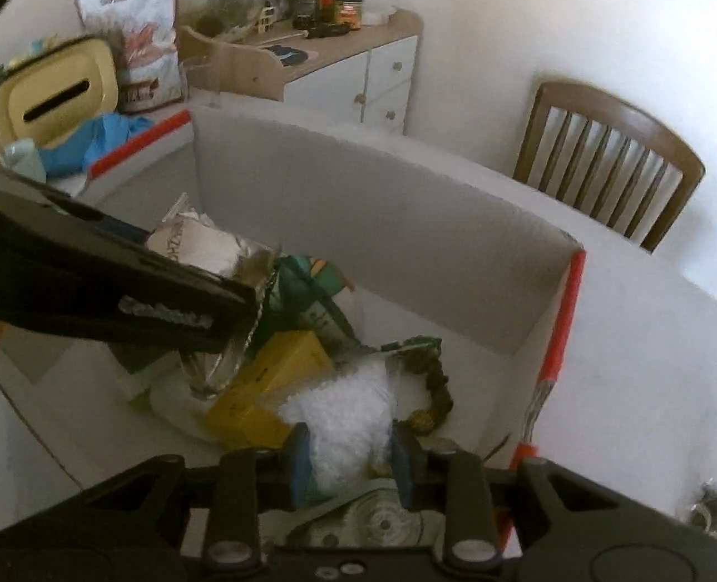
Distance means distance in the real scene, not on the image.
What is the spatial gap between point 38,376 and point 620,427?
0.418 m

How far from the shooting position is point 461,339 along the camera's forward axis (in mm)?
275

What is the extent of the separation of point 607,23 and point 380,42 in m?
0.538

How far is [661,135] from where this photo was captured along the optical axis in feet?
2.338

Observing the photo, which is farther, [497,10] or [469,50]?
[469,50]

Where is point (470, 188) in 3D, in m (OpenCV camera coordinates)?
(0.060, -0.056, 0.213)

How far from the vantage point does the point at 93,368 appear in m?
0.237

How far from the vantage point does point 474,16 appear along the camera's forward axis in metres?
0.832

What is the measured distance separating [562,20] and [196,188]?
3.053ft

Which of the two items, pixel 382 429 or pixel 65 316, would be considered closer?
pixel 65 316

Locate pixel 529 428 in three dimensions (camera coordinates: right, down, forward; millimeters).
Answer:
(62, 48, 134)

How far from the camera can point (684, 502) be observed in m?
0.200

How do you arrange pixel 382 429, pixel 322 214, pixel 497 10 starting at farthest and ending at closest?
pixel 497 10, pixel 322 214, pixel 382 429

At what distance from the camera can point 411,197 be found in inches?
9.22

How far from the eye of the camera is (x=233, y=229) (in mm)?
326

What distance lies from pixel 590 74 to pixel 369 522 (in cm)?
104.6

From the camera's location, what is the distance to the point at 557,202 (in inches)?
16.54

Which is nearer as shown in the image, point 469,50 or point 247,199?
point 247,199

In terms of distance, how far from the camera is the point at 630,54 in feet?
2.287

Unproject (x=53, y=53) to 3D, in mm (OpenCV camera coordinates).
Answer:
(-348, -292, 324)

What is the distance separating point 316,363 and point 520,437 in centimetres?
11.9

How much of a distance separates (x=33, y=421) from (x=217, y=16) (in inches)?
28.33

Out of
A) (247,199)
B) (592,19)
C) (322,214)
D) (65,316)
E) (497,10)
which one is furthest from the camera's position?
(497,10)
